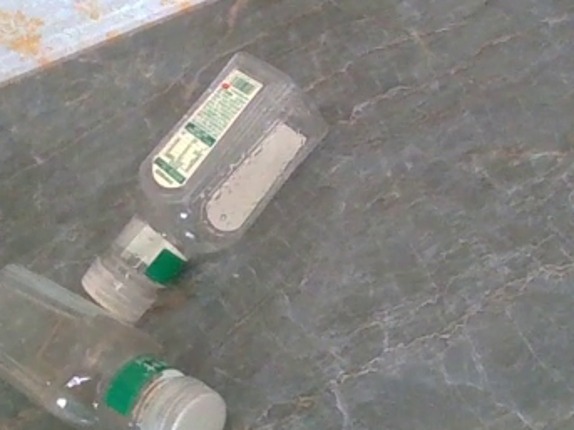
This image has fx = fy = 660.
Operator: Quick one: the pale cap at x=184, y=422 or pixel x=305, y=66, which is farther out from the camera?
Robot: pixel x=305, y=66
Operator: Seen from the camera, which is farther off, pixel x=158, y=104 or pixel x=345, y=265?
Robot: pixel x=158, y=104
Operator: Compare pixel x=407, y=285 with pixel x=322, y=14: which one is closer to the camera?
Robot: pixel x=407, y=285
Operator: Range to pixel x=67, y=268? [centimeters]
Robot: 44.3 centimeters
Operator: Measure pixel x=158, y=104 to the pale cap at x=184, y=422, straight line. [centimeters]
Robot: 26.0 centimeters
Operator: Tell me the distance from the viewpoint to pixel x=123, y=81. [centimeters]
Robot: 51.6 centimeters
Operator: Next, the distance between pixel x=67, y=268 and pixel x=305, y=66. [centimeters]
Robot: 21.0 centimeters
